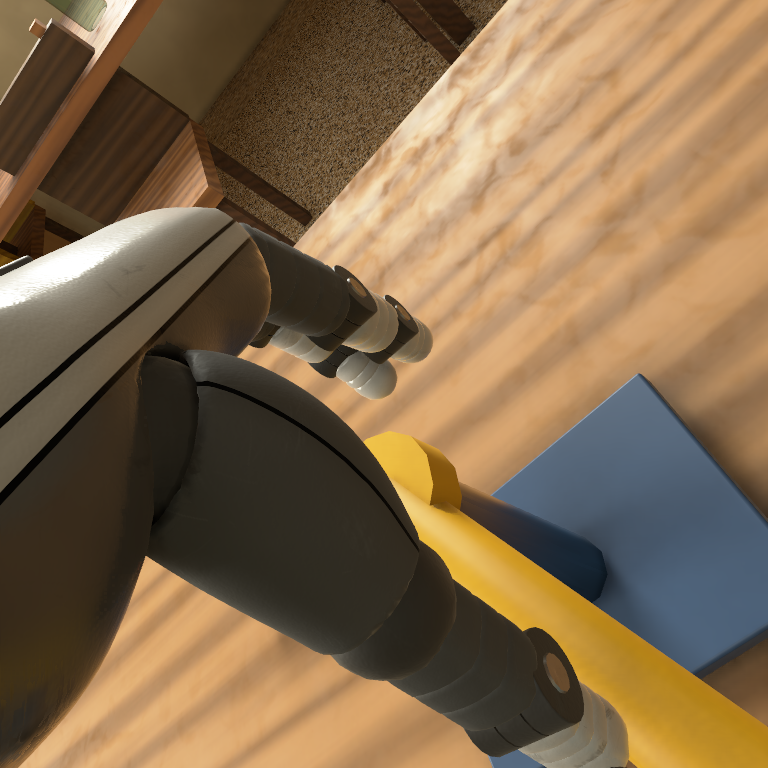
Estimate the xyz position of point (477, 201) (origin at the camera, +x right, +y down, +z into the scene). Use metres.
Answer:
(0.070, -0.137, 0.522)

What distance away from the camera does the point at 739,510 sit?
0.976 feet

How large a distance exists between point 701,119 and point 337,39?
2666mm

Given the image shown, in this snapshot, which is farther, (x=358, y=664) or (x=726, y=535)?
(x=726, y=535)

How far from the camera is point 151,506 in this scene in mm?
79

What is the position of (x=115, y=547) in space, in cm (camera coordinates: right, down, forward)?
(-2.7, 1.7, 7.1)

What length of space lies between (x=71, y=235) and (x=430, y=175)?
304.8 cm

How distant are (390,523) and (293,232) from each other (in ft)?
7.925

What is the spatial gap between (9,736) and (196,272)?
2.60 inches

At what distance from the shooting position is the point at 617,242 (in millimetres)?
419

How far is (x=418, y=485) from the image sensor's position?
23.7 cm

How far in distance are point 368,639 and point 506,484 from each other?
0.966 ft

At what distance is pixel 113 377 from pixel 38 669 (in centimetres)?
3.0

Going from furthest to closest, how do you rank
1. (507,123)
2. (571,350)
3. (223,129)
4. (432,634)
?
(223,129)
(507,123)
(571,350)
(432,634)

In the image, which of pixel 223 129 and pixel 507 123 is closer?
pixel 507 123

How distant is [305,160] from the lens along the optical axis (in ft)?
8.415

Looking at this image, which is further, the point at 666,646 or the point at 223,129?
the point at 223,129

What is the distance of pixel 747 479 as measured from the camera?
32.0cm

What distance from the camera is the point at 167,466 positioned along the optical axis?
82 millimetres

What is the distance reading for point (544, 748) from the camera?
0.122 meters

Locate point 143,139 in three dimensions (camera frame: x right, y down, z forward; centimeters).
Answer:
(-71.5, -72.7, 206.6)

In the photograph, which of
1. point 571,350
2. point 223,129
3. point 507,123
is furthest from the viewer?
point 223,129

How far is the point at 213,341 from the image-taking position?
0.346ft
